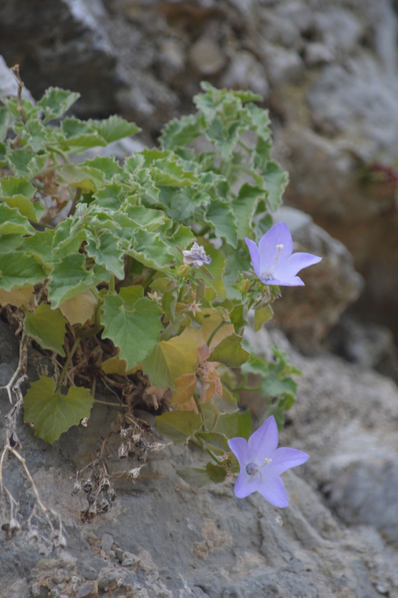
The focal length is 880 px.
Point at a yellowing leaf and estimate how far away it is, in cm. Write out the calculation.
Pixel: (55, 408)
Edge pixels: (24, 411), (92, 405)
Apparent span = sqrt((92 - 24)^2 + (411 - 405)^2) = 68 px
Real span: about 3.2 cm
Distance from the camera = focal length * real span / apparent span = 880 * 3.2 / 68 = 41.4 cm
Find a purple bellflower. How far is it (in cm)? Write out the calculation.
Pixel: (264, 464)
Edge pixels: (262, 423), (271, 503)
Apparent span = sqrt((271 - 262)^2 + (503 - 423)^2) = 81 px
Real span: about 3.7 cm
Distance from the camera = focal length * real span / apparent span = 880 * 3.7 / 81 = 40.2 cm
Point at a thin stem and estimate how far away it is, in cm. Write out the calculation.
Pixel: (67, 363)
Edge pixels: (55, 392), (79, 336)
Apparent span = sqrt((79 - 55)^2 + (392 - 336)^2) = 61 px
Real span: about 2.9 cm
Distance from the camera = focal length * real span / apparent span = 880 * 2.9 / 61 = 41.8 cm
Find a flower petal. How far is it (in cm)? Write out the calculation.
Pixel: (271, 248)
Edge pixels: (261, 273), (285, 223)
Apparent span = sqrt((285 - 261)^2 + (273 - 223)^2) = 55 px
Real span: about 2.7 cm
Distance from the camera = focal length * real span / apparent span = 880 * 2.7 / 55 = 43.2 cm
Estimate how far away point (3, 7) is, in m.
0.626
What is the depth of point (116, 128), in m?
0.489
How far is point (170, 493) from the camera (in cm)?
44.1
